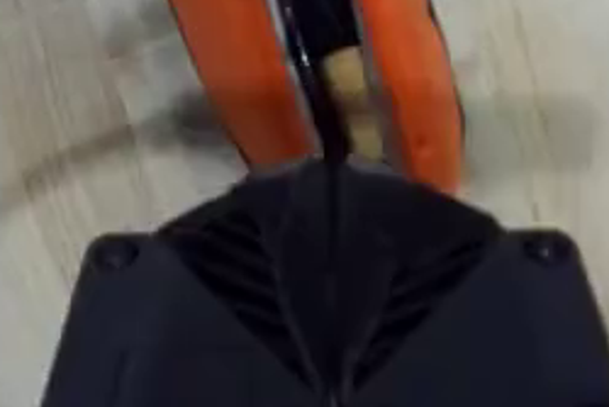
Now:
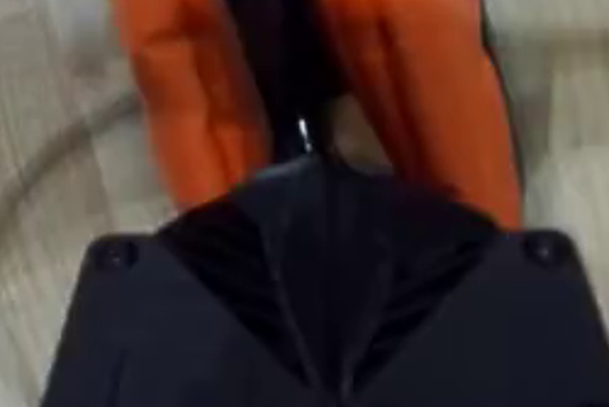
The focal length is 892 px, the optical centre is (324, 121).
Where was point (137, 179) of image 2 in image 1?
[166, 140]
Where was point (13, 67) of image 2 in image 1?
[60, 53]
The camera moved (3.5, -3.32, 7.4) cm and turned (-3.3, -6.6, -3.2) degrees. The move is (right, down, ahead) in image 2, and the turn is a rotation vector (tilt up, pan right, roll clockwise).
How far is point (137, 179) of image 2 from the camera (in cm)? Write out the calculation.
Match in image 1: (166, 140)
Lens distortion: small
Without the rotation = (166, 140) rotated by (3.3, 6.6, 3.2) degrees = (271, 83)
Parallax in x = 271 − 137 = 134 px
Pixels from centre = 271 − 324 = -53 px
Depth = (focal length × move right − pixels from centre × move ahead) ÷ parallax = (892 × 3.5 − (-53) × 7.4) ÷ 134 = (3122 − (-392.2)) ÷ 134 = 3514.2 ÷ 134 = 26.2 cm
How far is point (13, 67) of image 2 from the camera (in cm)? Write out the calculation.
Match in image 1: (60, 53)
Lens distortion: small
Without the rotation = (60, 53) rotated by (3.3, 6.6, 3.2) degrees = (173, -8)
Parallax in x = 173 − 13 = 160 px
Pixels from centre = 173 − 324 = -151 px
Depth = (focal length × move right − pixels from centre × move ahead) ÷ parallax = (892 × 3.5 − (-151) × 7.4) ÷ 160 = (3122 − (-1117.4)) ÷ 160 = 4239.4 ÷ 160 = 26.5 cm
